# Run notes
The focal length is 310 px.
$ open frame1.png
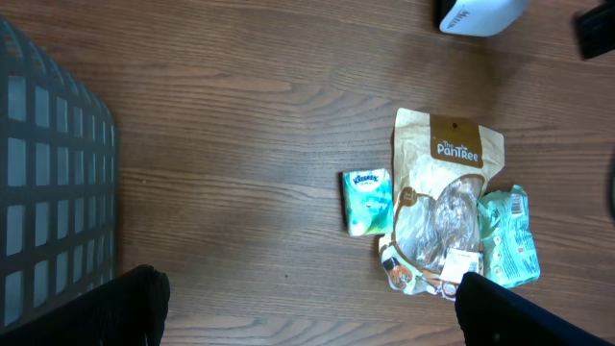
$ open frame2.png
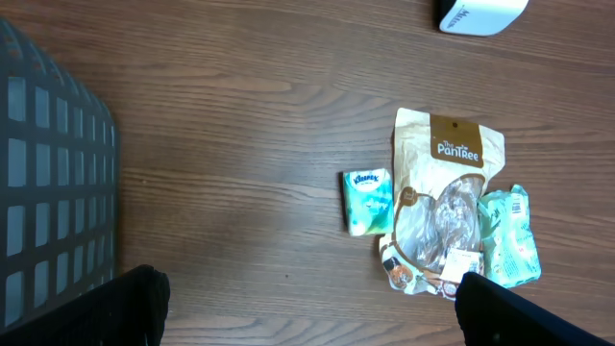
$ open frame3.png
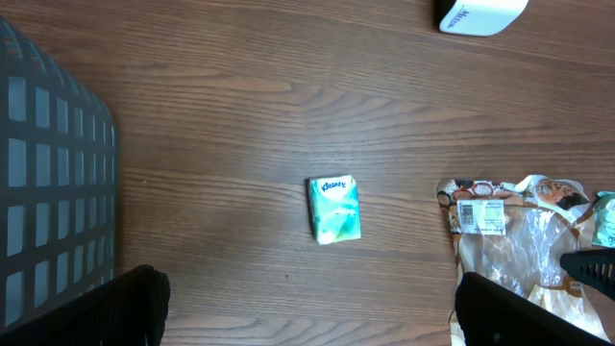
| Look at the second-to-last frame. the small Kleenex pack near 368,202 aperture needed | 58 millimeters |
